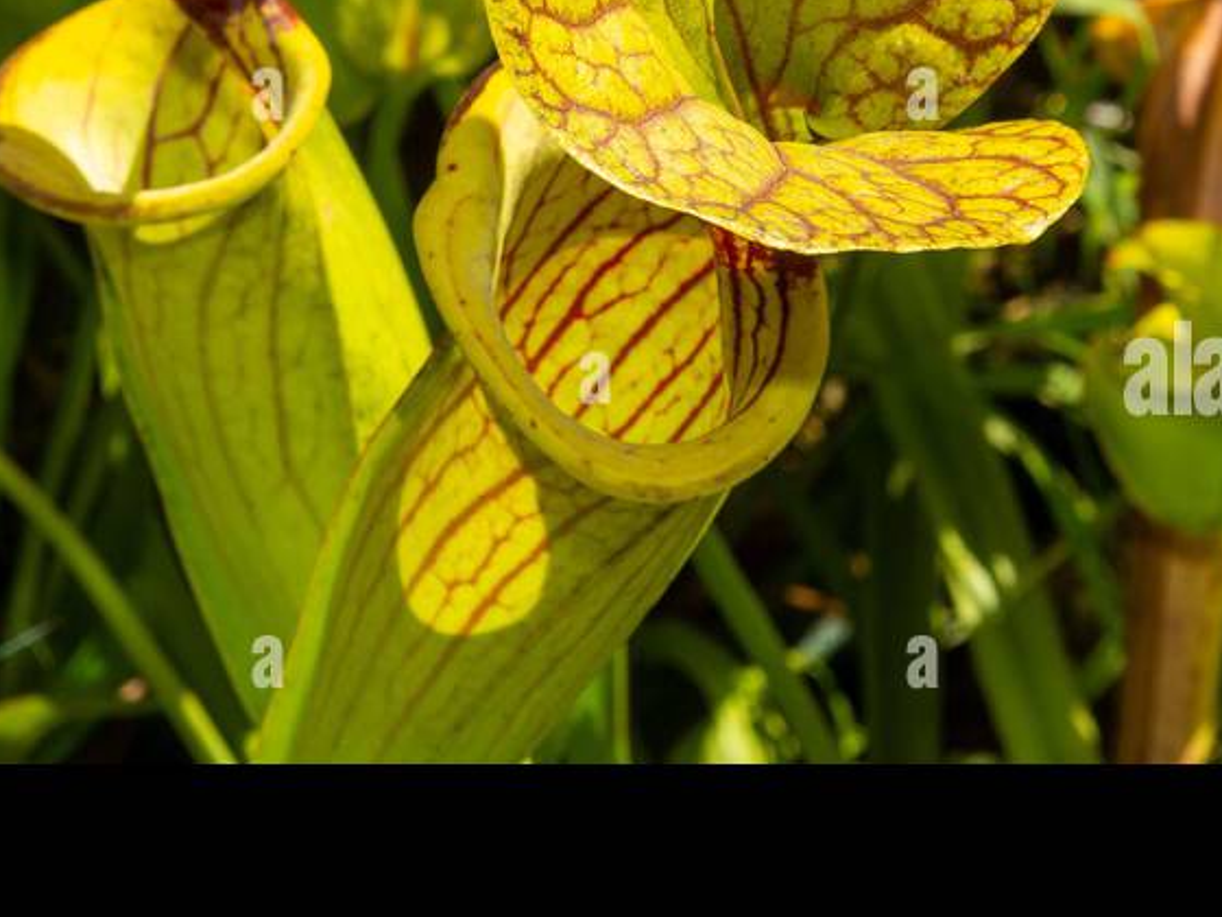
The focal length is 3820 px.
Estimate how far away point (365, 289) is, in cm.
58.0
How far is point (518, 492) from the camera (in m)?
0.526
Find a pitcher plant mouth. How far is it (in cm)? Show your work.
Position in the image: (505, 372)
Endpoints: (437, 184), (771, 457)
Size in the image = √((771 − 437)² + (457 − 184)²) = 431 px
True size ≈ 5.8 cm
Distance from the camera = focal length × true size / size in the image = 3820 × 5.8 / 431 = 51.4 cm
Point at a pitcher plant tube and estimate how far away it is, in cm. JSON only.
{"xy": [684, 77], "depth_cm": 48.6}
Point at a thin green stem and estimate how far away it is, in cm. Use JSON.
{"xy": [94, 588], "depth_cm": 64.3}
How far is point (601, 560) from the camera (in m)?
0.531
